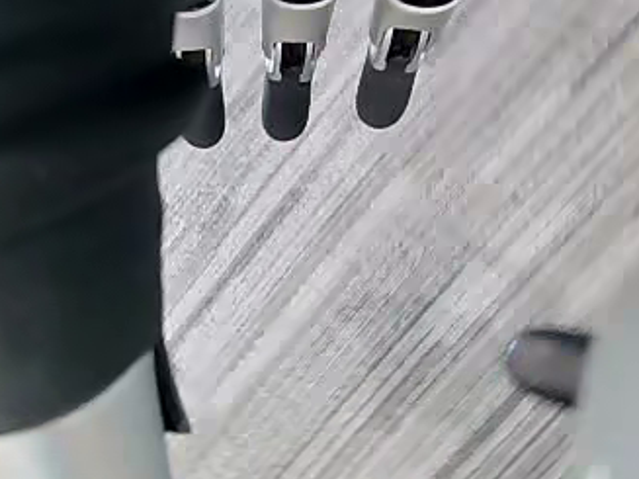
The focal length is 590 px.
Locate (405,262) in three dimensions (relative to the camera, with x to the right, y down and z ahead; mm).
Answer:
(85, 22, 625)

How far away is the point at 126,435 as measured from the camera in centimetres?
7.4

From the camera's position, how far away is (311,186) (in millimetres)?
648

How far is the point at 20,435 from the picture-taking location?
0.209 feet

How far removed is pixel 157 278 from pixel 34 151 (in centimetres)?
2.8

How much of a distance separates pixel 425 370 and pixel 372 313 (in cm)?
7.3

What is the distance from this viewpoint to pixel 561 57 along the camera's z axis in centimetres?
58.2

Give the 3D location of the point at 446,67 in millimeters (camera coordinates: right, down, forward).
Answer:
(127, -175, 608)

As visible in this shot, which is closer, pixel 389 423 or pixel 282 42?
pixel 282 42

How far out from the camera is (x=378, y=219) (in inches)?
24.80

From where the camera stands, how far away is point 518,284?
0.598 m

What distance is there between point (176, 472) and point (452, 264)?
0.395 meters

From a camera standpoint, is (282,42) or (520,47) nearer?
(282,42)

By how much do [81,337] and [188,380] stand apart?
0.662 meters

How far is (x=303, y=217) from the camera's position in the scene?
2.137 ft

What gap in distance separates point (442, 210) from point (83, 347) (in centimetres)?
57.0

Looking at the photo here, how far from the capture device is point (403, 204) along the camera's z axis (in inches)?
24.54

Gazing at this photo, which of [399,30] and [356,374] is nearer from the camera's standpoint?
[399,30]

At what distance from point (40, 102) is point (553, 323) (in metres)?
0.599

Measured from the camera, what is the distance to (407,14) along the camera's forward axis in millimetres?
143

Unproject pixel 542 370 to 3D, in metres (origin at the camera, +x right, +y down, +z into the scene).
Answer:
(0.170, 0.100, 0.506)
